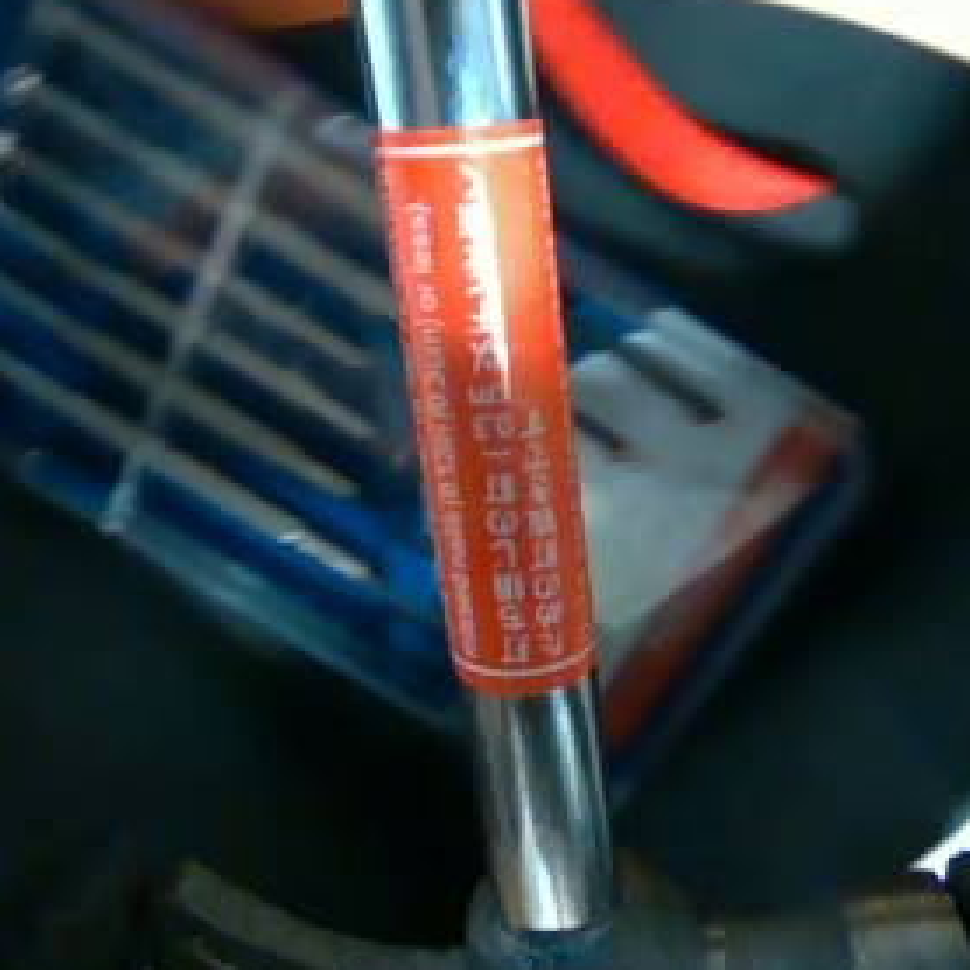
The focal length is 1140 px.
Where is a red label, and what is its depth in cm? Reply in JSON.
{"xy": [460, 176], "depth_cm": 6.7}
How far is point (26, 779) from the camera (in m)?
0.13
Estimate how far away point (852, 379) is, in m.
0.16
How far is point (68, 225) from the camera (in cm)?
15.0
